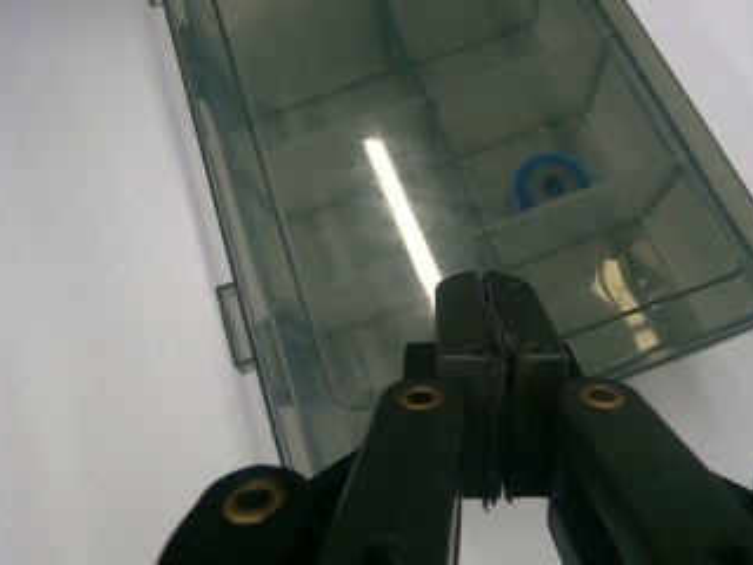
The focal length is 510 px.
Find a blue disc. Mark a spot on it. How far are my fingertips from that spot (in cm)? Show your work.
Where the fingertips would meet: at (474, 321), depth ≈ 11.2 cm
Blue disc: at (551, 175), depth ≈ 18.1 cm
Ahead = object depth - fingertip depth = 18.1 - 11.2 = 6.9 cm
Right of the fingertips ≈ 3.3 cm
Down from the fingertips ≈ -4.7 cm
Distance = sqrt(ahead^2 + right^2 + down^2) = sqrt(6.9^2 + 3.3^2 + (-4.7)^2) = 9.0 cm
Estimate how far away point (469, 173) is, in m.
0.191
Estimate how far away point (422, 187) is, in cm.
19.1
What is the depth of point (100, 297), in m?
0.187
